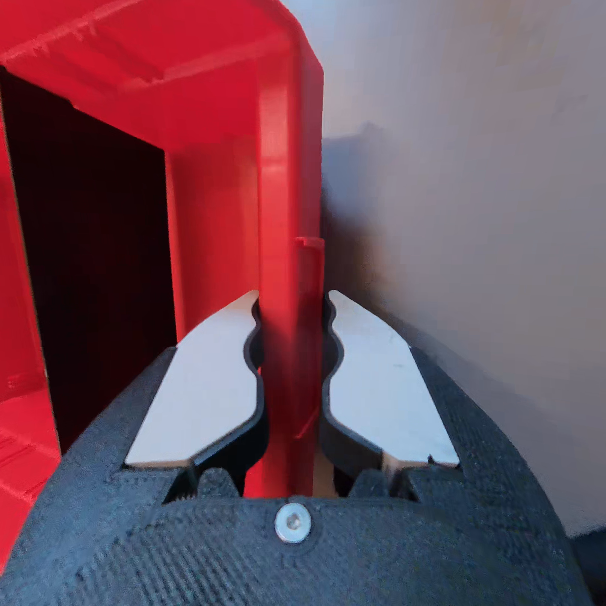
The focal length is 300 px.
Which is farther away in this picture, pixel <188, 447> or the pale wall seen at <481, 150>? The pale wall seen at <481, 150>
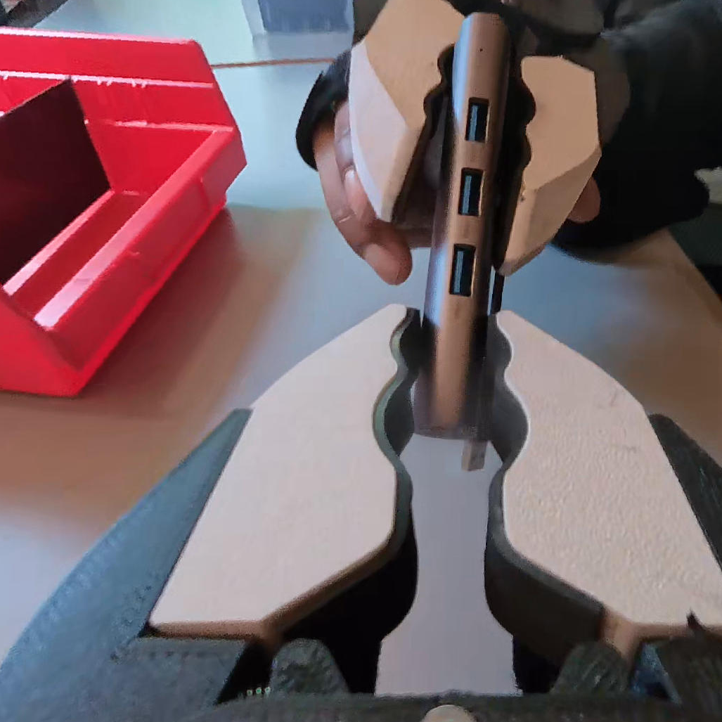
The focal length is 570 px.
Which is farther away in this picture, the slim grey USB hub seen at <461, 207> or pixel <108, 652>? The slim grey USB hub seen at <461, 207>
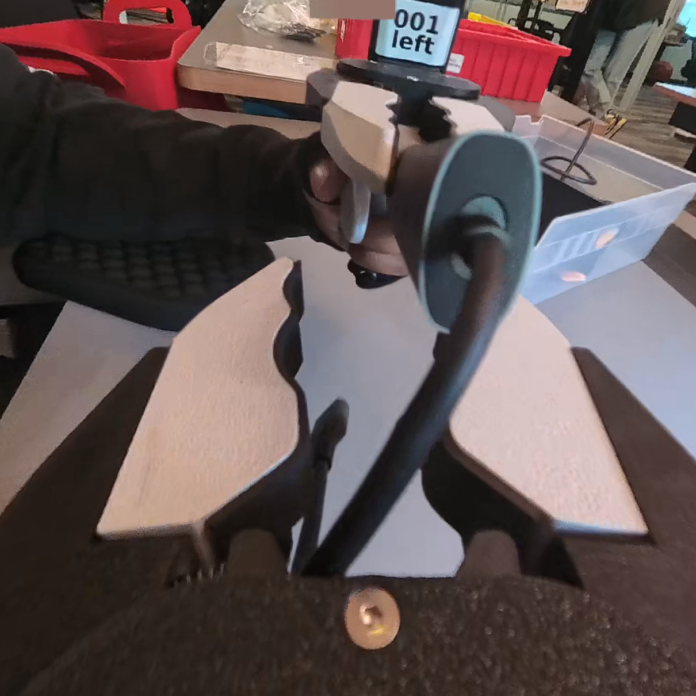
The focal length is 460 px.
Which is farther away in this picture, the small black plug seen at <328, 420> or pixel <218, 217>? Pixel <218, 217>
